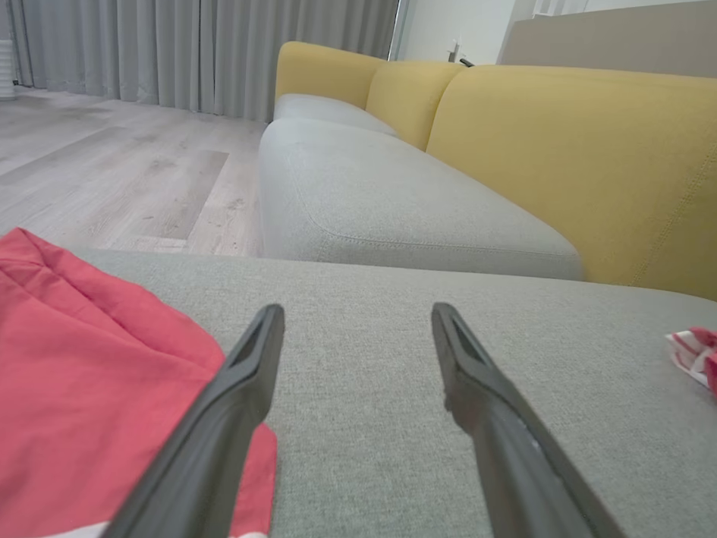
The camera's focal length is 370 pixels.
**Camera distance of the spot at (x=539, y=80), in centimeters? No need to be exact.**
101 cm.

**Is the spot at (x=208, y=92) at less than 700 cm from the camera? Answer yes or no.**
Yes.

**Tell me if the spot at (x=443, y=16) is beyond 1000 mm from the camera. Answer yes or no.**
Yes.

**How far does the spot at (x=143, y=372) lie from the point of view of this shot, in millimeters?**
162 mm.

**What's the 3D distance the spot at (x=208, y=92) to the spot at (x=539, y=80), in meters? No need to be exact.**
3.04 m.

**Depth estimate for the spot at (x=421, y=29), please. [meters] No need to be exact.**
2.67 m.

